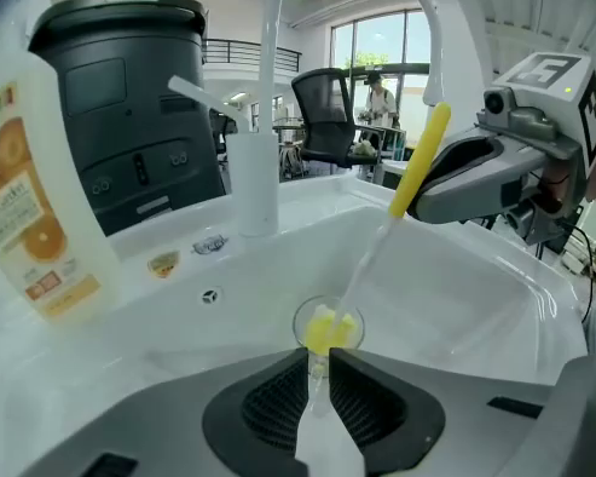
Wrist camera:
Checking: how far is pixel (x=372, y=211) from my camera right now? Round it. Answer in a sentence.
I'd estimate 31 centimeters.
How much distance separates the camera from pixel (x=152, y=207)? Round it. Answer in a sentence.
It's 48 centimeters away.
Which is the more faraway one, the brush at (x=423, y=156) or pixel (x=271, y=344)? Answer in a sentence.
Pixel (x=271, y=344) is further.
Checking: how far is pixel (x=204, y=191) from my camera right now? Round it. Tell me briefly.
60 centimeters.
